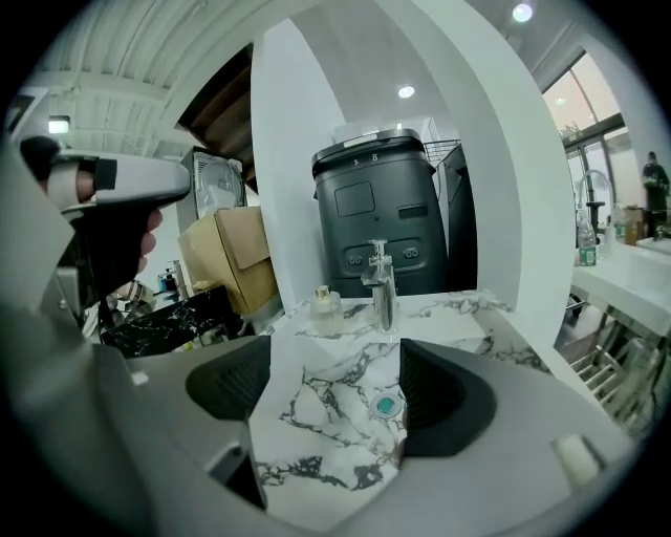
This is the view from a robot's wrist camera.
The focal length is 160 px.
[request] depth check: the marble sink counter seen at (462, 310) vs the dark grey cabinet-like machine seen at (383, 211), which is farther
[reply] the dark grey cabinet-like machine
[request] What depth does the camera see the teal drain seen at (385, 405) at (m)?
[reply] 0.240 meters
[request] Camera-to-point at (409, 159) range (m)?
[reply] 0.545 meters
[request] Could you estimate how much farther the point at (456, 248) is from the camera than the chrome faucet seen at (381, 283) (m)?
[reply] 0.523 meters
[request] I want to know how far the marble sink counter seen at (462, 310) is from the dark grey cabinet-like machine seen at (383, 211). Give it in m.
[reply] 0.460 meters
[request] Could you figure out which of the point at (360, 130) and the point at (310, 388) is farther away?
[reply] the point at (360, 130)
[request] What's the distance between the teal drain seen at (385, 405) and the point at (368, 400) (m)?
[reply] 0.039 meters
